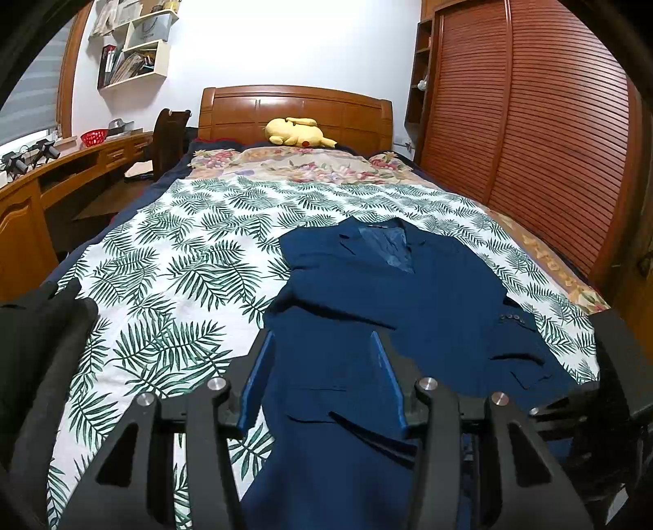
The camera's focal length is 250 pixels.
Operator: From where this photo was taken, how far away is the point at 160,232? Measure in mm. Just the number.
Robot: 489
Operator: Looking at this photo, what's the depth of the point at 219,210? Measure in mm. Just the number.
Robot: 624
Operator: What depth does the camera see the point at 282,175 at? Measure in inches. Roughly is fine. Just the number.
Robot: 43
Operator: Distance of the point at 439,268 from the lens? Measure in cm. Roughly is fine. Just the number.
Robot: 49
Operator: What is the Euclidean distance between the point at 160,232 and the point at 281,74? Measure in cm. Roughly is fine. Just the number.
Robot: 166
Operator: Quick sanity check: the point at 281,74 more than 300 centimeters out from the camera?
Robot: No.
